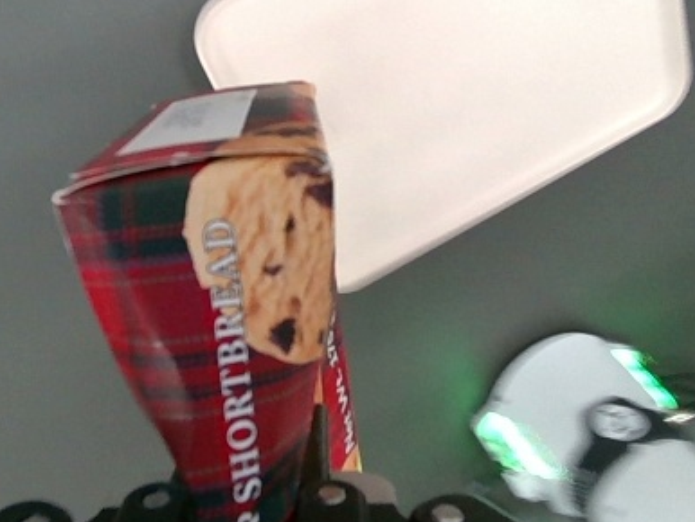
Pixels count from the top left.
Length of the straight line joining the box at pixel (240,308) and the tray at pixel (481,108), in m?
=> 0.485 meters
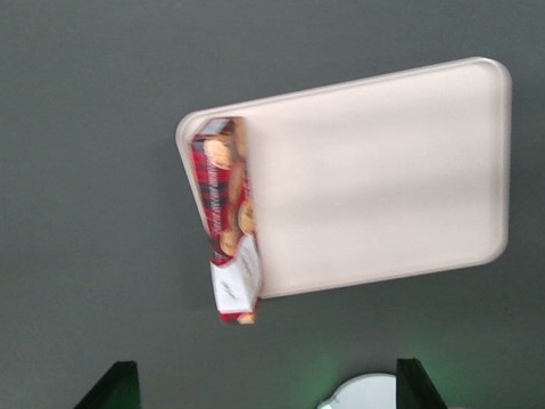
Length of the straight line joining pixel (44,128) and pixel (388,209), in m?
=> 0.418 meters
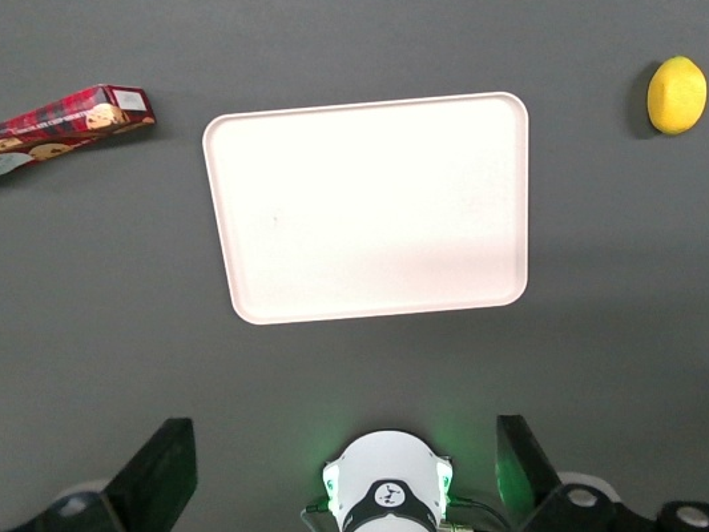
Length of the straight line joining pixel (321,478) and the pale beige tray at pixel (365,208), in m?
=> 0.392 meters
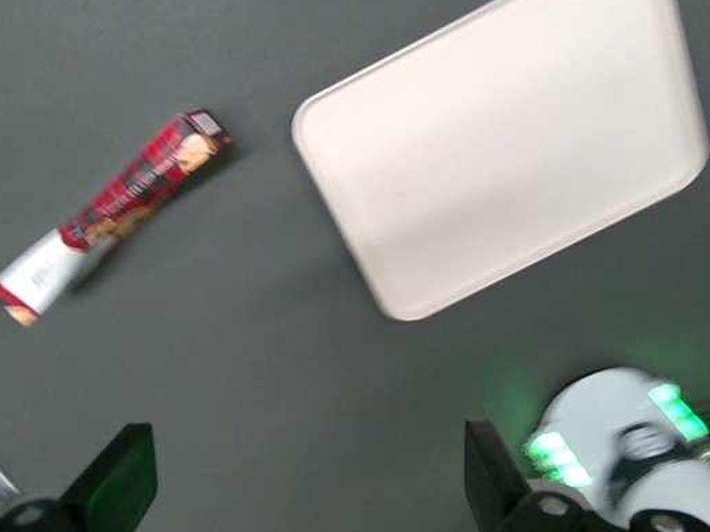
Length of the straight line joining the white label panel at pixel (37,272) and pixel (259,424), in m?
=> 0.288 meters
